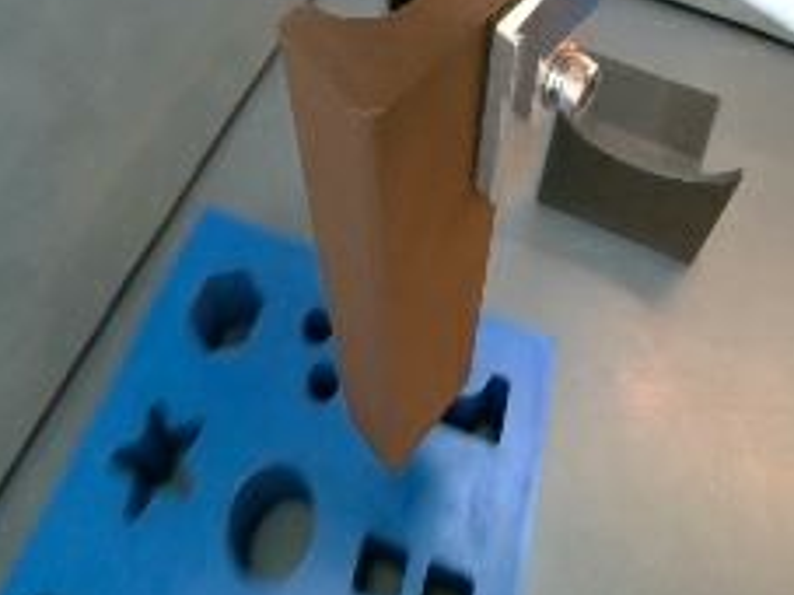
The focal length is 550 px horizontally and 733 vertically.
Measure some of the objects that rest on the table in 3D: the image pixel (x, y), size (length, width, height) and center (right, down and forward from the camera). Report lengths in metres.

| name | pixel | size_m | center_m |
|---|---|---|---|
| dark gray curved block | [634, 166] | [0.117, 0.105, 0.061] | [0.179, -0.102, 0.396] |

